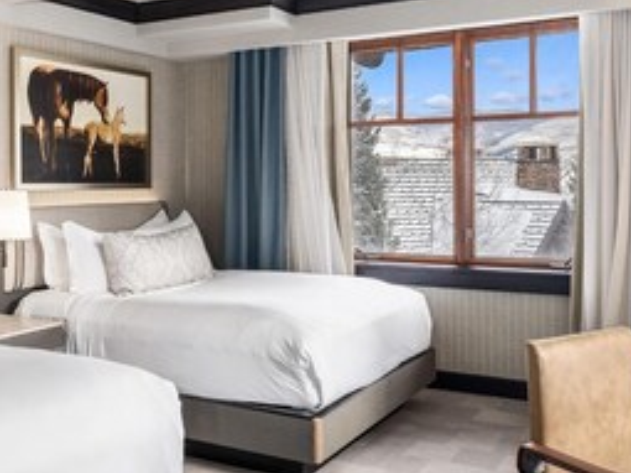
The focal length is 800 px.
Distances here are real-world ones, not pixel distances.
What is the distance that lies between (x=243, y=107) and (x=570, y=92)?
2.19 m

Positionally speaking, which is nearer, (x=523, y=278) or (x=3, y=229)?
(x=3, y=229)

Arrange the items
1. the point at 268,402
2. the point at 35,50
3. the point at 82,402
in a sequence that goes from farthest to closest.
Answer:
1. the point at 35,50
2. the point at 268,402
3. the point at 82,402

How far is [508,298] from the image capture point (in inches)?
217

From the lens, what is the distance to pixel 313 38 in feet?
18.1

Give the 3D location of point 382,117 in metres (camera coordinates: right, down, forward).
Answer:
(0.45, -0.85, 5.89)

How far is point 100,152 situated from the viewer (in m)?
5.31

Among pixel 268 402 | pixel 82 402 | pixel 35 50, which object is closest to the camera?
pixel 82 402

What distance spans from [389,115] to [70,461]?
414 centimetres

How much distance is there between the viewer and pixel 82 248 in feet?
15.4

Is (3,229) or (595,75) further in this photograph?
(595,75)

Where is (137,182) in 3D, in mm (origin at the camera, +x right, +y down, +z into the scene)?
(-1304, -397, 5705)

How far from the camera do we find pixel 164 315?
164 inches

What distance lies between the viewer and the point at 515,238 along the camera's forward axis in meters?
5.61

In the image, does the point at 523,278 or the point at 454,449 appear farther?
the point at 523,278

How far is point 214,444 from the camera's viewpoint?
4.01 m

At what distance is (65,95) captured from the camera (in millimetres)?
4946

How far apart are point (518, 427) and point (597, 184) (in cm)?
149

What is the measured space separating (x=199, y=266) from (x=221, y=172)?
121 cm

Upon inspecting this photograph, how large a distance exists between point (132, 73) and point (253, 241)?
1.53 m

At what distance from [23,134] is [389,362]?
2.52m

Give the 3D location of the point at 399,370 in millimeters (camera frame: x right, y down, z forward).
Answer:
(453, 764, 4809)

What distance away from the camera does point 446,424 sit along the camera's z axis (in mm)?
4909
